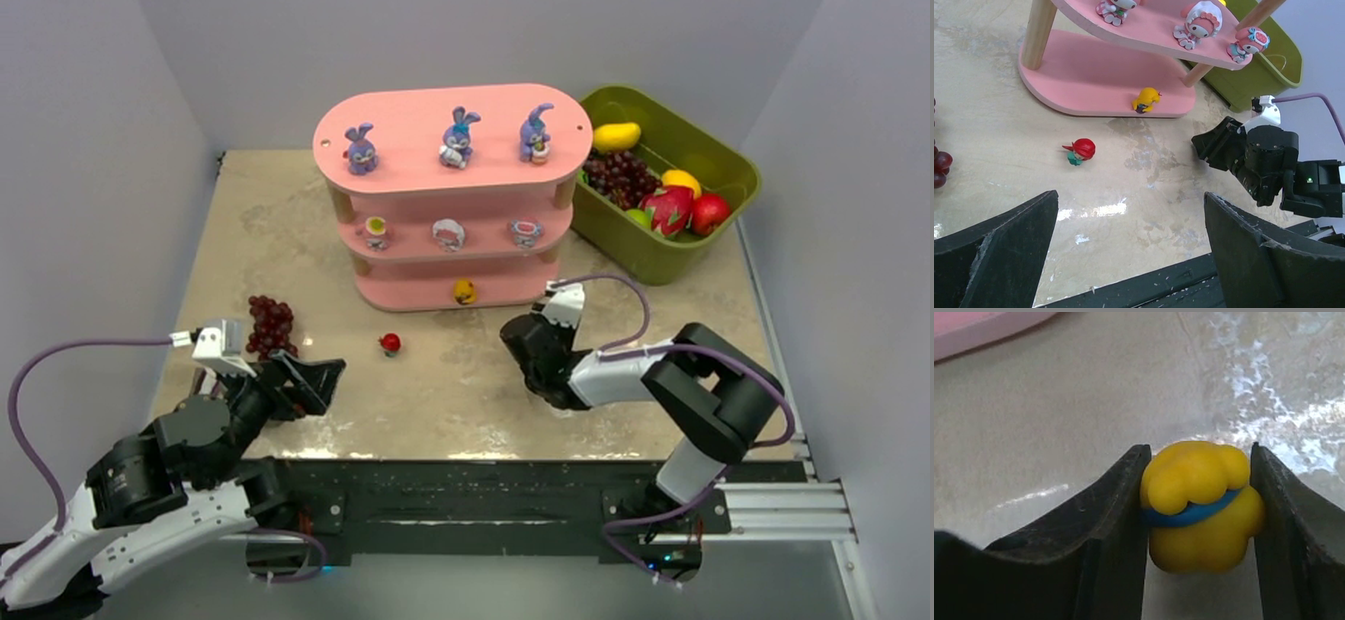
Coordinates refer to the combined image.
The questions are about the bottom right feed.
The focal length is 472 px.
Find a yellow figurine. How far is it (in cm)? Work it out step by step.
Position in the image: (1194, 519)
Edges: (1202, 441), (1202, 570)
Span in pixels = 570 - 441 = 129 px
Real span ~ 2.9 cm
Depth = focal length * real span / span in pixels = 472 * 2.9 / 129 = 10.6 cm
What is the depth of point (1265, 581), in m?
0.115
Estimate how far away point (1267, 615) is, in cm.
11.2
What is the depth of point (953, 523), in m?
0.158
